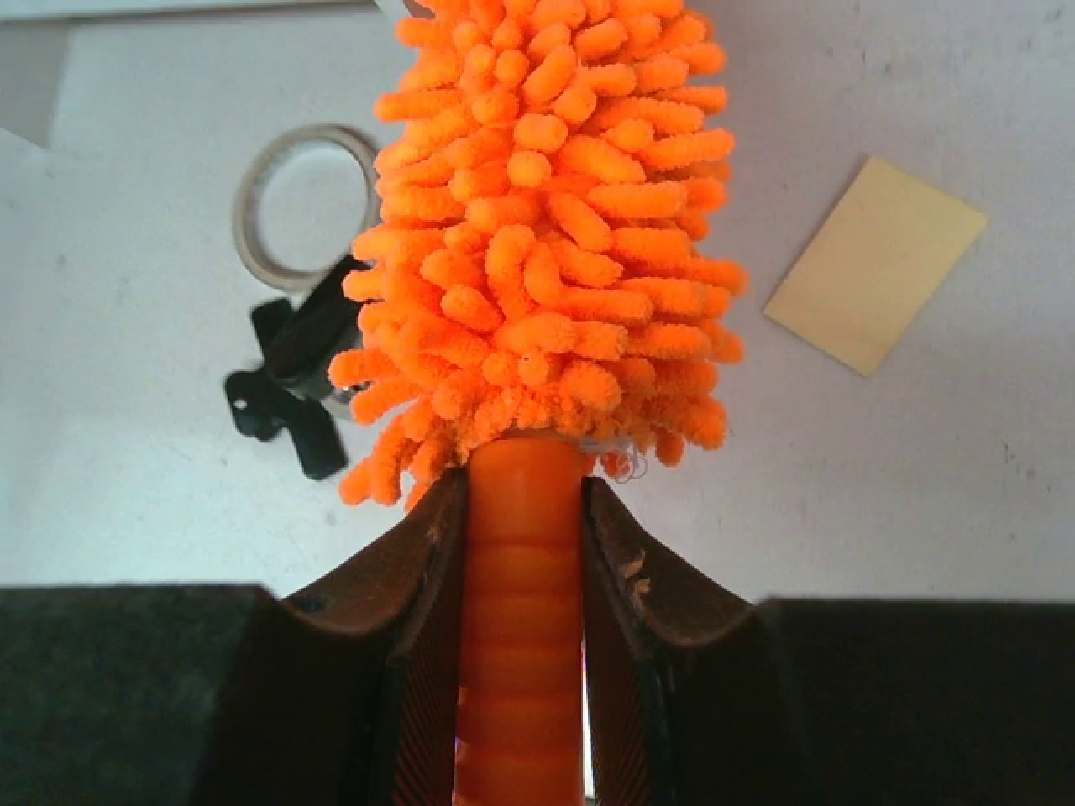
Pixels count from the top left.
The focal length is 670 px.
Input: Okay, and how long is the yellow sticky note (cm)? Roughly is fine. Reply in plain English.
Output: The length of the yellow sticky note is about 8 centimetres.
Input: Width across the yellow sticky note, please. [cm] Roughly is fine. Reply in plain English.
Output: The yellow sticky note has a width of 5 centimetres.
